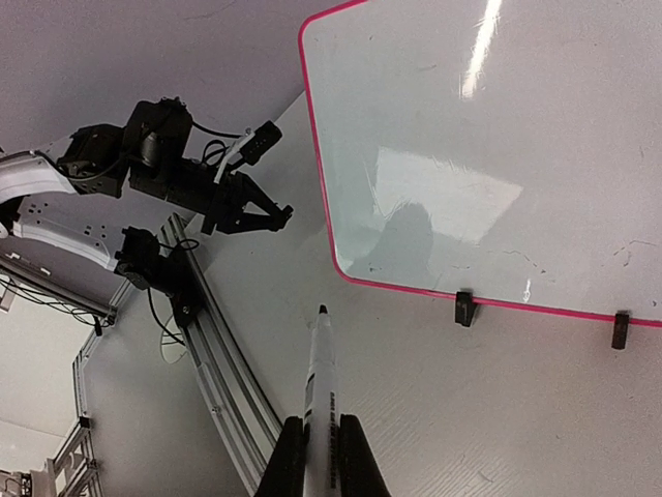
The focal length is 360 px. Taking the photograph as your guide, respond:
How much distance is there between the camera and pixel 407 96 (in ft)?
0.95

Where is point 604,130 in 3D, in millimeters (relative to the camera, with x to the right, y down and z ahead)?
(210, -88, 198)

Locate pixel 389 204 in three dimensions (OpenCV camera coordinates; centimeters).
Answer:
(6.5, -4.4, 34.5)

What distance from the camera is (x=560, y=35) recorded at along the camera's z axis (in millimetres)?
191

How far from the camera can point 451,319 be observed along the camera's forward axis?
354mm

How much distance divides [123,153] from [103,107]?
0.34 metres

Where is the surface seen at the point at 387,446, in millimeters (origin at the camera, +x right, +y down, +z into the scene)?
(67, 205, 328)

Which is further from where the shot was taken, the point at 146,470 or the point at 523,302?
the point at 146,470

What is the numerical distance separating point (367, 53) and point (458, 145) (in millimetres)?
121

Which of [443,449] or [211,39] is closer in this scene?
[443,449]

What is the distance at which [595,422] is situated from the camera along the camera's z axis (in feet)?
0.74

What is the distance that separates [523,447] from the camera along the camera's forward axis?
25.4cm

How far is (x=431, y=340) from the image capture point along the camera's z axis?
35.6cm

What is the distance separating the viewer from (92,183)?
0.35 m

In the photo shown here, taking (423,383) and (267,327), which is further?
(267,327)

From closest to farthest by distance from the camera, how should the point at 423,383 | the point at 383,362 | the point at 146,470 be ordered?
the point at 423,383, the point at 383,362, the point at 146,470

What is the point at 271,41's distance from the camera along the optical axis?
668 millimetres

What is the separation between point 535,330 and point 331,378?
0.924ft

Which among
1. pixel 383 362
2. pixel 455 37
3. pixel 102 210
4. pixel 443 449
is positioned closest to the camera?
pixel 455 37

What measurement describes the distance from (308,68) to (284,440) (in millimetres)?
353

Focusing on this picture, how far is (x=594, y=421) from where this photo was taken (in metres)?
0.23

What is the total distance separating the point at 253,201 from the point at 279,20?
0.48 meters

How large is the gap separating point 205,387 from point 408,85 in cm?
48.4
